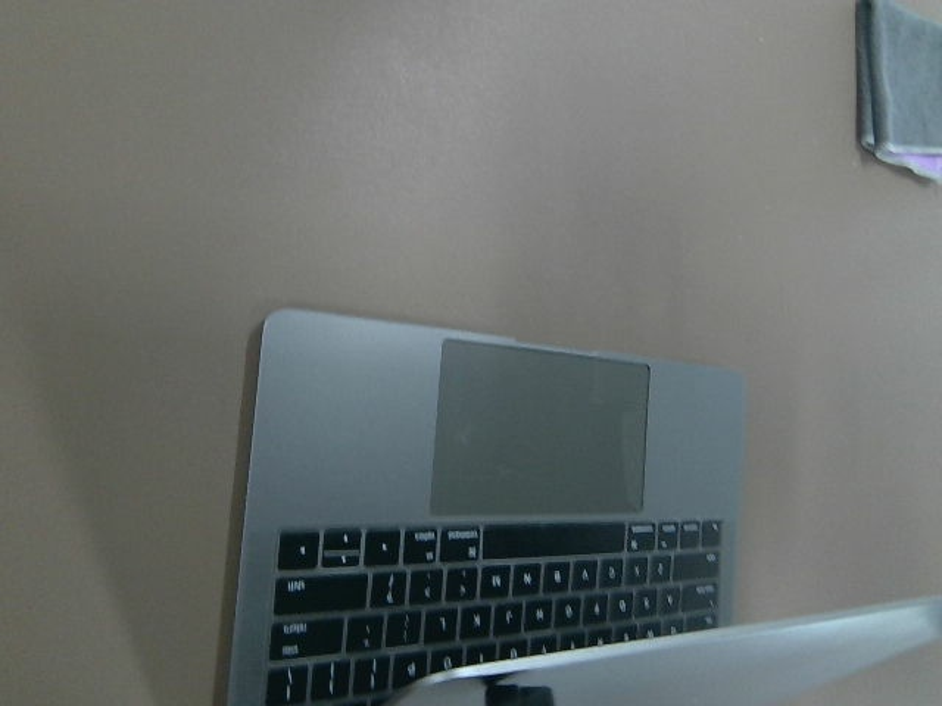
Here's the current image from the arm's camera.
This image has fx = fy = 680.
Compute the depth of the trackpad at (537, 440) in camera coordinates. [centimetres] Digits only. 35.7
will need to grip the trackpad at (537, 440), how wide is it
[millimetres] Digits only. 86
